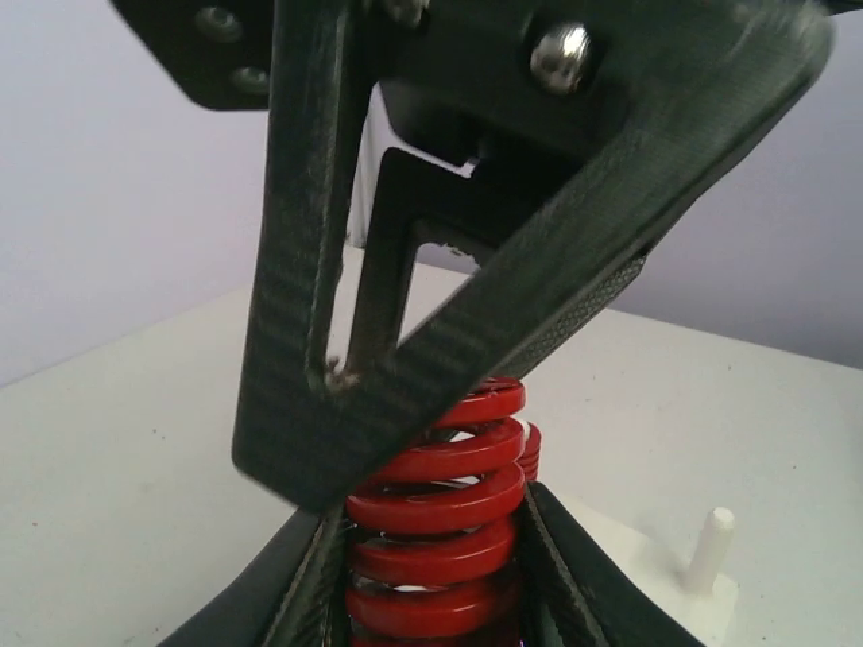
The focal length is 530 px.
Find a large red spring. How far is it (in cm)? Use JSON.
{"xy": [436, 582], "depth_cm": 7.9}
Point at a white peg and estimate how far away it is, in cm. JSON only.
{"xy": [718, 531], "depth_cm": 26.8}
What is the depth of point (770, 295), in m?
0.602
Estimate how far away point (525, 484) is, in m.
0.090
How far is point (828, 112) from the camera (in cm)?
51.4
